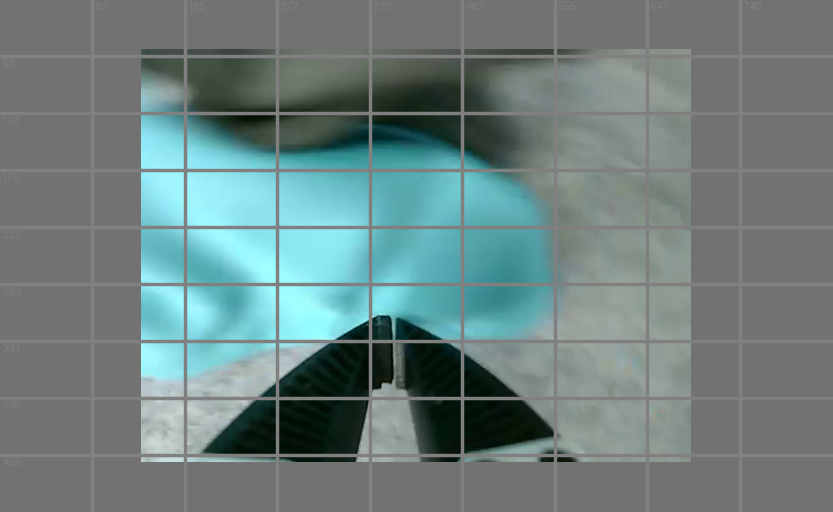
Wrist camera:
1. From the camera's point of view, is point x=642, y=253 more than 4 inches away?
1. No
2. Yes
2
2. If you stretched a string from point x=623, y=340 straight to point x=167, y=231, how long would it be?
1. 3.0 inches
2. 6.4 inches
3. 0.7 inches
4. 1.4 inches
2
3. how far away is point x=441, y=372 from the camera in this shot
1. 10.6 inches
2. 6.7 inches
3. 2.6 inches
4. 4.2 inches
4
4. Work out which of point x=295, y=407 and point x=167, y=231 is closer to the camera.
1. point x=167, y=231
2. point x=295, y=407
2
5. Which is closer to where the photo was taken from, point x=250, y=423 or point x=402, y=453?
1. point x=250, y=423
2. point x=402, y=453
1
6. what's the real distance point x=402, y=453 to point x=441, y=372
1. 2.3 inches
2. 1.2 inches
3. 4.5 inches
3
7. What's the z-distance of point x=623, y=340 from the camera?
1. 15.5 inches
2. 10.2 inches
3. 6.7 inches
3
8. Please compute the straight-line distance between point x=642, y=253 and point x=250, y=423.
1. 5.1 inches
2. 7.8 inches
1
